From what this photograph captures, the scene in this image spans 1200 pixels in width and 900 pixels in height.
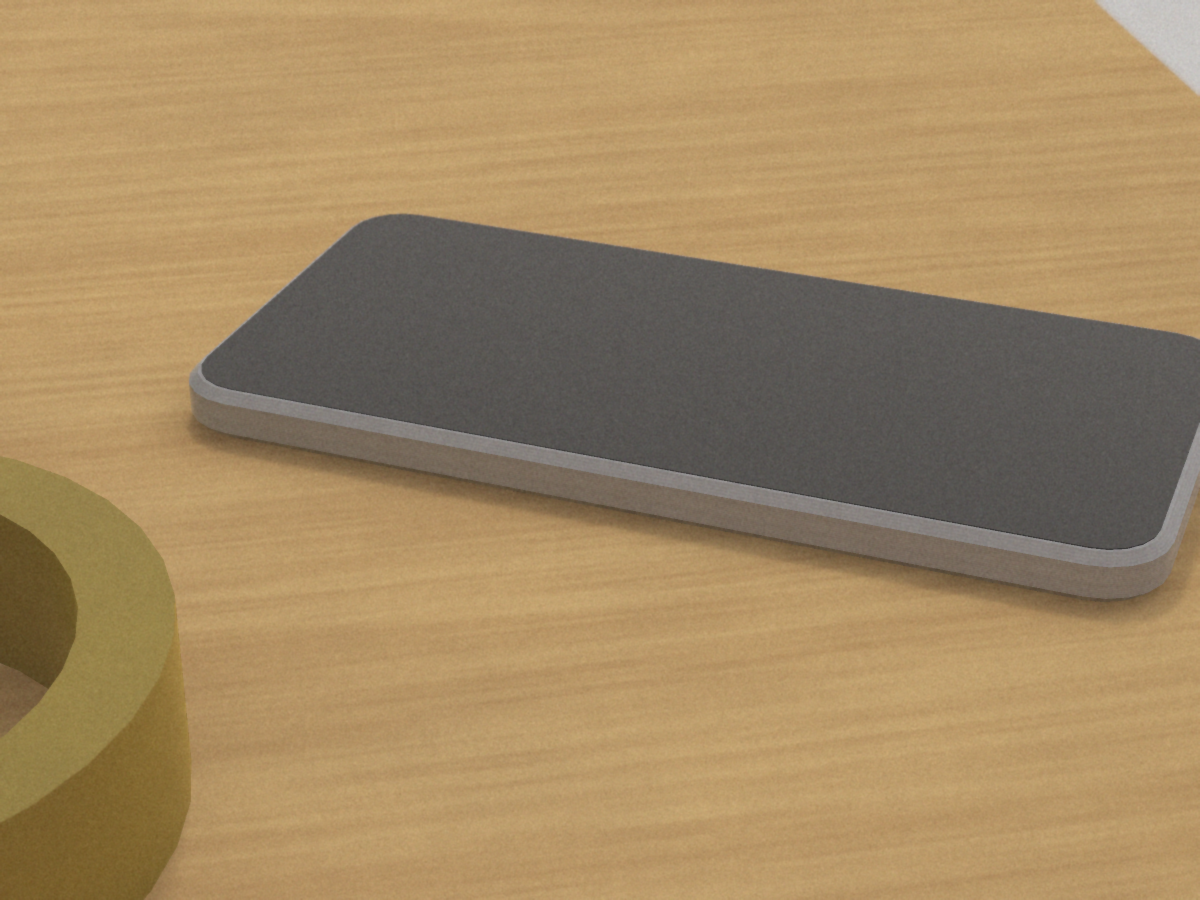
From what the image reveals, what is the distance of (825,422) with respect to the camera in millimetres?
370

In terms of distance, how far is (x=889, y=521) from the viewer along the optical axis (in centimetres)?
34.7

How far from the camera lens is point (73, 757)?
271mm

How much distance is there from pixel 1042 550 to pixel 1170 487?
0.083ft

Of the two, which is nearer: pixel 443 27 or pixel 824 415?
pixel 824 415

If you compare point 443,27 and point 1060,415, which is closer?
point 1060,415

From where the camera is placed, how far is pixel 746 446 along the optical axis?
36.3 centimetres

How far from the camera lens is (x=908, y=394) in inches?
14.85

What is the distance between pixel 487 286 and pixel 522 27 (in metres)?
0.147

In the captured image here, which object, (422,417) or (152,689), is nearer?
(152,689)

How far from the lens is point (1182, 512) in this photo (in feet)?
1.147

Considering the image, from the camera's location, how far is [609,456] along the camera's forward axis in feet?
1.184

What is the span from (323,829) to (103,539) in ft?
0.151

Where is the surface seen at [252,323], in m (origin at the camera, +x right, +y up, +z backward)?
(-0.055, 0.020, -0.399)

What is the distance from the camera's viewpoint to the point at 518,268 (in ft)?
1.366

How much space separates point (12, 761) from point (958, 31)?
1.076ft

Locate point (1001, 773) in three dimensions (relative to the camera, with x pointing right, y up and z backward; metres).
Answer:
(0.049, -0.040, -0.308)
